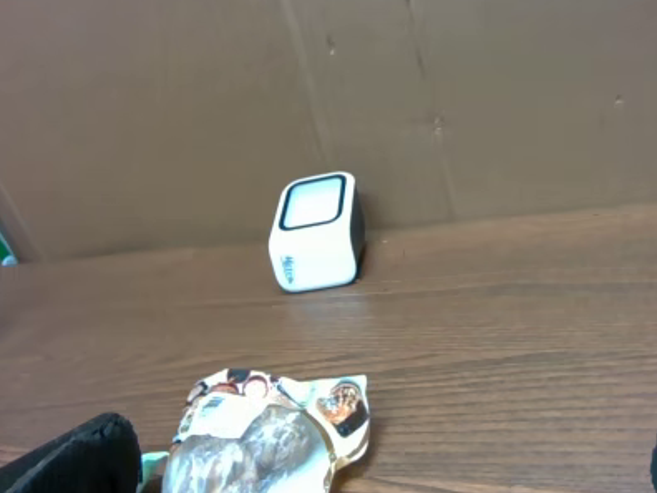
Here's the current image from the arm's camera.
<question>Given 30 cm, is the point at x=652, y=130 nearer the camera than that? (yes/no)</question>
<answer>No.</answer>
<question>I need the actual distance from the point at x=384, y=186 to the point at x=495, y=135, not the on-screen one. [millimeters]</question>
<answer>151 mm.</answer>
